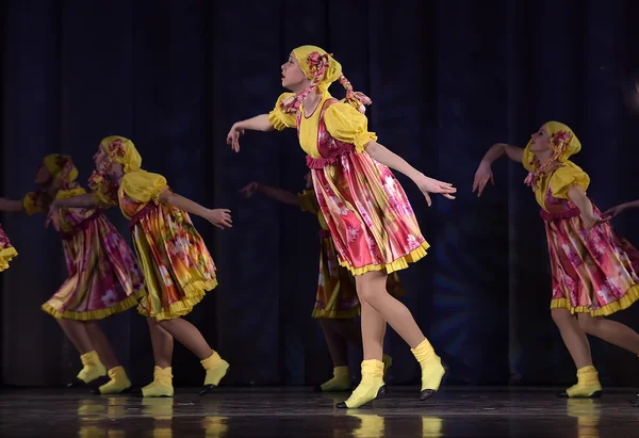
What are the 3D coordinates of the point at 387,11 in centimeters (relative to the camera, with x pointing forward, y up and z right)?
(1183, 114, 37)

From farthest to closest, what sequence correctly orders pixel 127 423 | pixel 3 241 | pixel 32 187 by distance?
pixel 32 187
pixel 3 241
pixel 127 423

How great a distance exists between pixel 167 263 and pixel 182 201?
42 cm

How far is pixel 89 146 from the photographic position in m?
12.6

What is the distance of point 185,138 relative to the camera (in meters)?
12.3

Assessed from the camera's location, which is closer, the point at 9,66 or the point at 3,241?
the point at 3,241

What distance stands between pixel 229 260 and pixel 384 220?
3908 mm

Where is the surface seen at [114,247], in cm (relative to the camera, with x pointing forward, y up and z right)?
(1129, -15, -108)

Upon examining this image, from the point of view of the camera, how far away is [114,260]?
36.8ft

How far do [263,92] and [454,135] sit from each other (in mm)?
1125

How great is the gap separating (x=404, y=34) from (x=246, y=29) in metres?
0.92

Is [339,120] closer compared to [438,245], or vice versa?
[339,120]

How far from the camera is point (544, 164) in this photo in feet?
32.7

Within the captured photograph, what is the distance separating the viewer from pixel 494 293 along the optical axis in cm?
1164

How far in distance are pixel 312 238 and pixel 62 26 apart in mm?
2031

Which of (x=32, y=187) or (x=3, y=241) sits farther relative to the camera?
(x=32, y=187)

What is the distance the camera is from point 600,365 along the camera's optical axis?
37.3 ft

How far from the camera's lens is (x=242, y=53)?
1209 centimetres

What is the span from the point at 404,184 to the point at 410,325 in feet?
12.6

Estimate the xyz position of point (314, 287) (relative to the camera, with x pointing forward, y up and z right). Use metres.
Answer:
(12.09, -0.38, -0.03)

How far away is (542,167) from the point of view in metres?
9.95

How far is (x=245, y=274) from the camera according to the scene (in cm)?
1203

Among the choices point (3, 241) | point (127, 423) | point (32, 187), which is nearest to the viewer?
point (127, 423)
